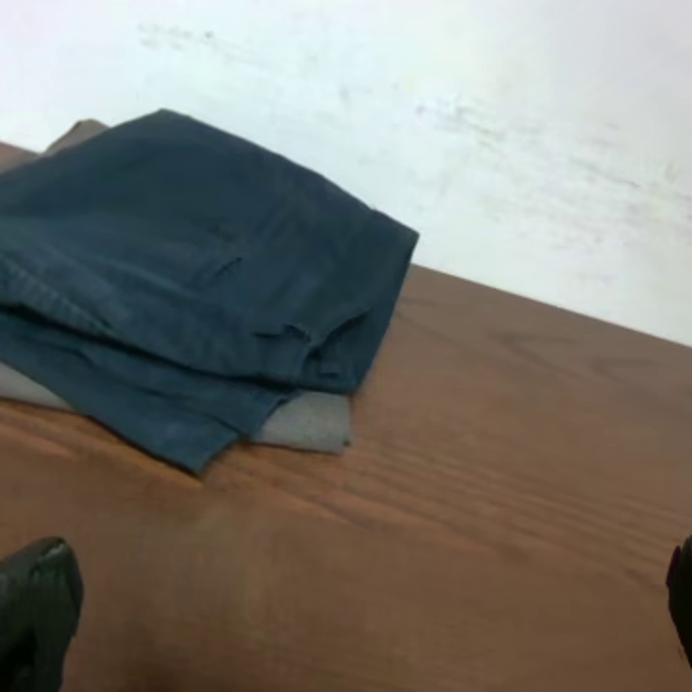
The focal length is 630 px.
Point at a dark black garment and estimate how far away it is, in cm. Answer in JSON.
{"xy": [162, 268], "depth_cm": 39.5}
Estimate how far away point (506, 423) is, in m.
0.440
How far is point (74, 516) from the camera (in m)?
0.275
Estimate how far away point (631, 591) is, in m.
0.344
